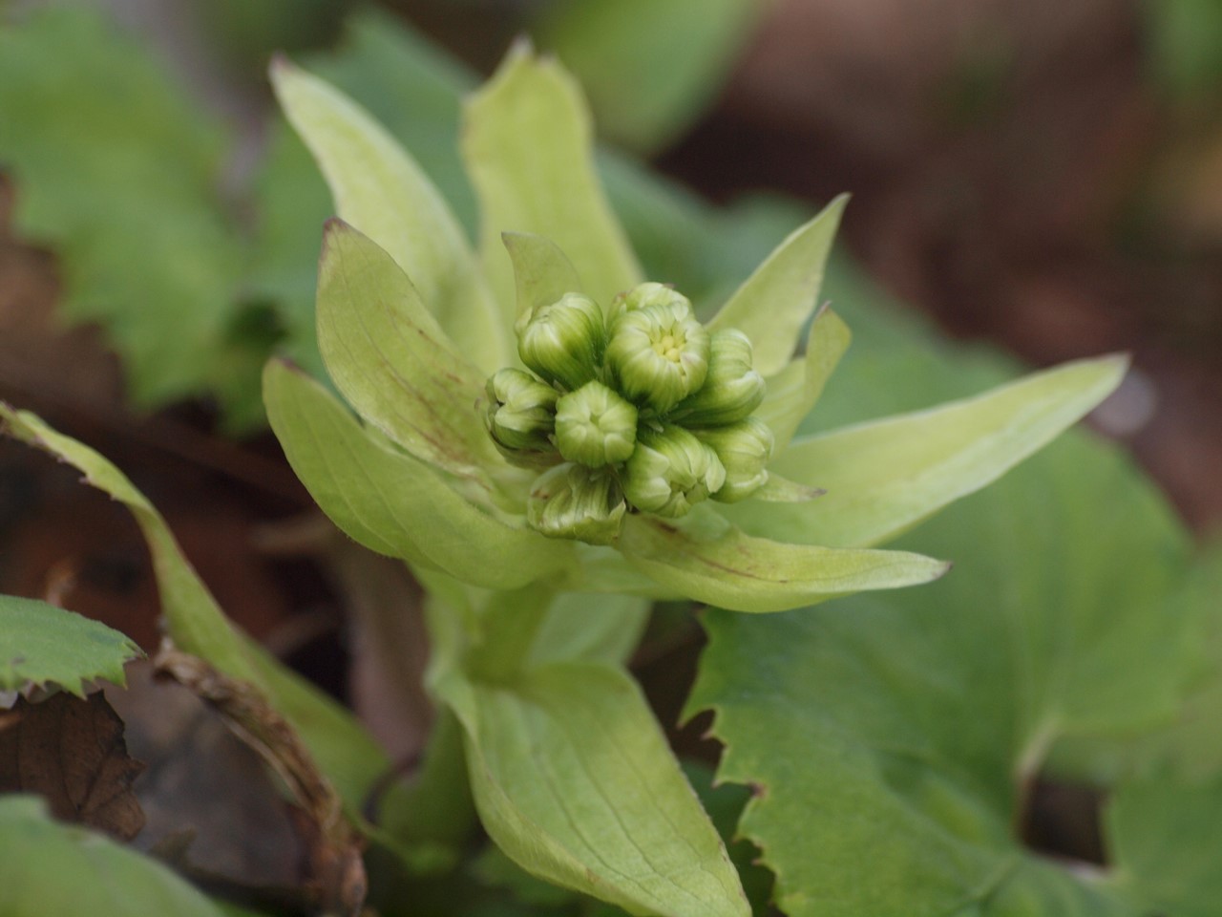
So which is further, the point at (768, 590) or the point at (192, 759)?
the point at (192, 759)
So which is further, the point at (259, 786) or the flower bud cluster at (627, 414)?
the point at (259, 786)
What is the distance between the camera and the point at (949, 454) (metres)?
approximately 0.185 metres
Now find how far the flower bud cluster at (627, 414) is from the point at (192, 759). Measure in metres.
approximately 0.067 metres
